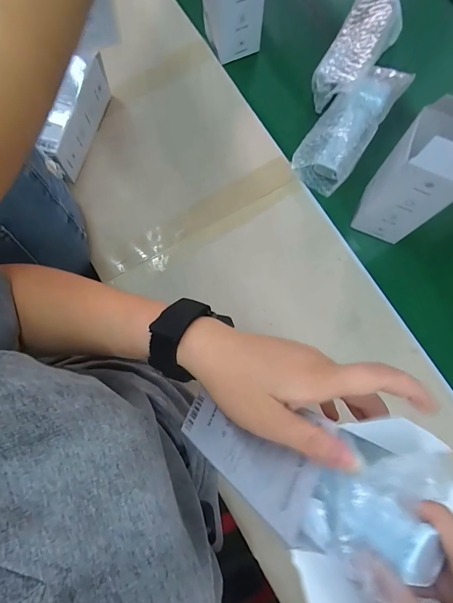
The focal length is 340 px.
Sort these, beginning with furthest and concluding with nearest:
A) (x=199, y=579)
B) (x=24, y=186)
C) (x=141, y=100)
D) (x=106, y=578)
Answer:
1. (x=141, y=100)
2. (x=24, y=186)
3. (x=199, y=579)
4. (x=106, y=578)

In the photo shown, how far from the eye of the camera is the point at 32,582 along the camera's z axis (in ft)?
0.43

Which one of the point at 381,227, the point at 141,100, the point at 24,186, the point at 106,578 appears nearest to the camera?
the point at 106,578

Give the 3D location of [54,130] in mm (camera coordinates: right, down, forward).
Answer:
(-231, -229, 455)

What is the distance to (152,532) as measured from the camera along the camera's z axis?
6.53 inches

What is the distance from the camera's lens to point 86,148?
0.52 meters

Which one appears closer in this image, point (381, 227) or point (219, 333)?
point (219, 333)

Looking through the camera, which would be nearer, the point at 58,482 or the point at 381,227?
the point at 58,482

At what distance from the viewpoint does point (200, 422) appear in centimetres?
30.2

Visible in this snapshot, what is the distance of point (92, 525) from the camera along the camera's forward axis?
152 millimetres

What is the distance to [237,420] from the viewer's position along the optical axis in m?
0.19

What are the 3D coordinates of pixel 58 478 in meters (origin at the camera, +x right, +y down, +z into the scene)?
(-0.076, 0.080, 0.150)

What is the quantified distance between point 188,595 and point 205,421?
137 millimetres

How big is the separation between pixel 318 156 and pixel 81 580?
1.735 feet

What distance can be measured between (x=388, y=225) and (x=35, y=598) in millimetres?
512

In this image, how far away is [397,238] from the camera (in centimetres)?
49.4

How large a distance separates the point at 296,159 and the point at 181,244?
0.22 meters

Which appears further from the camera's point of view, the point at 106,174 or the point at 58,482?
the point at 106,174

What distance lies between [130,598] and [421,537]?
0.14 m

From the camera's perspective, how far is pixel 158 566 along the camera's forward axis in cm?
16.0

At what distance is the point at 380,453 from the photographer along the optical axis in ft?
0.61

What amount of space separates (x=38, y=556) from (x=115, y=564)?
0.04 metres

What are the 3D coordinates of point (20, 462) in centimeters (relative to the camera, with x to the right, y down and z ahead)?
(-8.8, 6.9, 14.3)
